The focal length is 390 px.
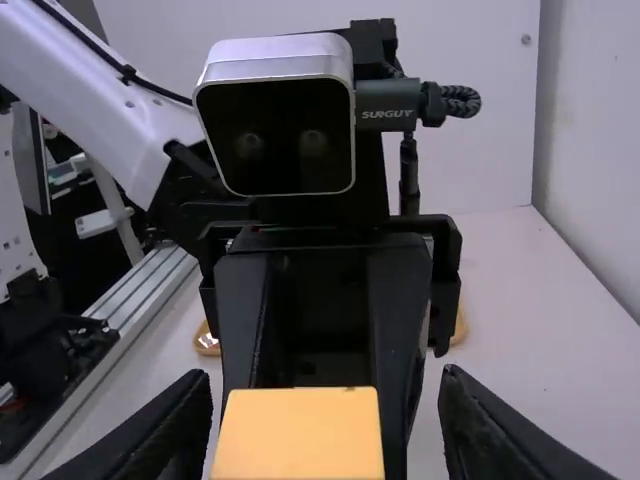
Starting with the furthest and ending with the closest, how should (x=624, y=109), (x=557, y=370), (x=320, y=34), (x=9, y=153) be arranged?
1. (x=624, y=109)
2. (x=557, y=370)
3. (x=9, y=153)
4. (x=320, y=34)

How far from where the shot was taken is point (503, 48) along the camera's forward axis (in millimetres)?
682

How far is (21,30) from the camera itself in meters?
0.23

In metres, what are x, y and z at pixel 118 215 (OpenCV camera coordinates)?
(-0.605, -0.087, 1.164)

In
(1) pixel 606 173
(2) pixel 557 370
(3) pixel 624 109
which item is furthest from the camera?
(1) pixel 606 173

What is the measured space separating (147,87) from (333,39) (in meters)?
0.19

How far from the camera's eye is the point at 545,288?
0.55 metres

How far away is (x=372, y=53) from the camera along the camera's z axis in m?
0.11

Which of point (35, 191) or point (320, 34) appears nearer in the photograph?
point (320, 34)

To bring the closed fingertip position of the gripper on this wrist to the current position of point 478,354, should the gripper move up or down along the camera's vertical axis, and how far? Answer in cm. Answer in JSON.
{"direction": "down", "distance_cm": 9.6}

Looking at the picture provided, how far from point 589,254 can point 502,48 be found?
1.252 ft

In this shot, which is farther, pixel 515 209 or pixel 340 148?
pixel 515 209

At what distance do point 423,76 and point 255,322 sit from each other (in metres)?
0.72

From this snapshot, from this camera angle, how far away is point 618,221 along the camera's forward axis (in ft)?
1.75

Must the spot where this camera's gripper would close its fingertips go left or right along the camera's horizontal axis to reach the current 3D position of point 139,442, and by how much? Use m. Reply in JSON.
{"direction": "left", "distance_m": 0.029}

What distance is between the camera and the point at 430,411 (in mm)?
408

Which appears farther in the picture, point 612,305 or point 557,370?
point 612,305

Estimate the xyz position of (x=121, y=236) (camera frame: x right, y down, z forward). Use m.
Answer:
(-0.609, -0.025, 1.189)

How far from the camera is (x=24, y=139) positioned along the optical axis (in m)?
0.77

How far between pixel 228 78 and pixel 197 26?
731 millimetres

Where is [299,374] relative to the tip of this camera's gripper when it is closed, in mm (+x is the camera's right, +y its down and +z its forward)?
(-9, 14, 52)

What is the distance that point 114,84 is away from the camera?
0.775 feet

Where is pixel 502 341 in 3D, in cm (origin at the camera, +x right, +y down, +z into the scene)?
(22.2, 11.9, 47.7)

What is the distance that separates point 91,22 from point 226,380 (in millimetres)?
843

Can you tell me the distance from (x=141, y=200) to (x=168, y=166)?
0.03 meters

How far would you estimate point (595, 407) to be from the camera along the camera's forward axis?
37.9 cm

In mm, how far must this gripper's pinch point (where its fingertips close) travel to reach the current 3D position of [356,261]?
52
